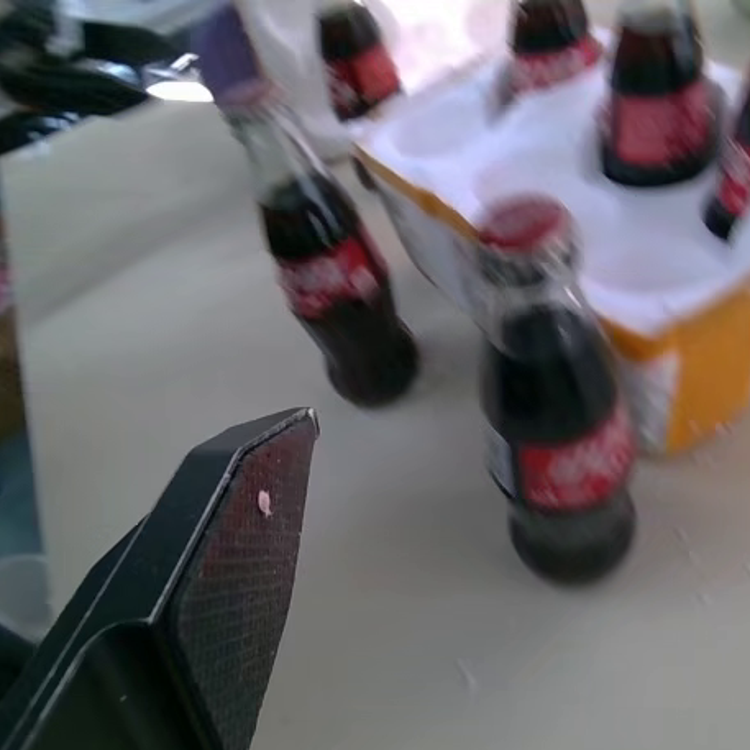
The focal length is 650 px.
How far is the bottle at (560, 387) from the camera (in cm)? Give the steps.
Real size ≈ 4.2 cm
Endpoints: (484, 394), (618, 383)
Size in pixels = sqrt((618 - 484)^2 + (394 - 383)^2) = 134 px
Depth = focal length * real size / size in pixels = 650 * 4.2 / 134 = 20.4 cm
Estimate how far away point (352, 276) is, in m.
0.314
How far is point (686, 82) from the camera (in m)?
0.297
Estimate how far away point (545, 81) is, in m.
0.374
